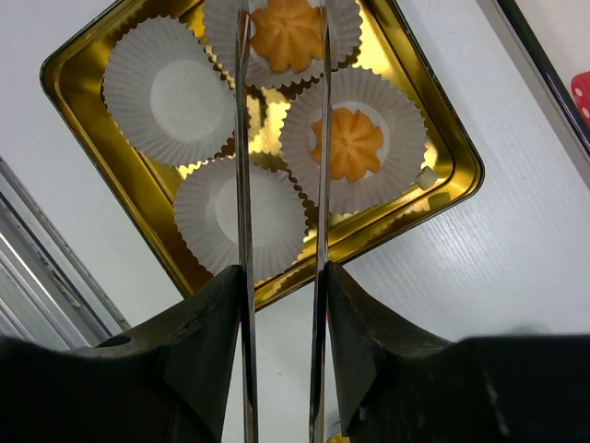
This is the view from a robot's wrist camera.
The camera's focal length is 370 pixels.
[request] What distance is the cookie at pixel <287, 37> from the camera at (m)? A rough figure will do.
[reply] 0.21
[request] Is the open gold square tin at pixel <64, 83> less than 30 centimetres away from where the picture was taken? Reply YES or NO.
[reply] YES
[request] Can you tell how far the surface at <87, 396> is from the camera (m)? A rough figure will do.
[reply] 0.04
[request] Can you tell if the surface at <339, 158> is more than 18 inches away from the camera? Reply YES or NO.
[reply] NO
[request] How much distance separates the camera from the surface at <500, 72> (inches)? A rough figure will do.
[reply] 8
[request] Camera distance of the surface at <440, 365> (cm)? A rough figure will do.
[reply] 4
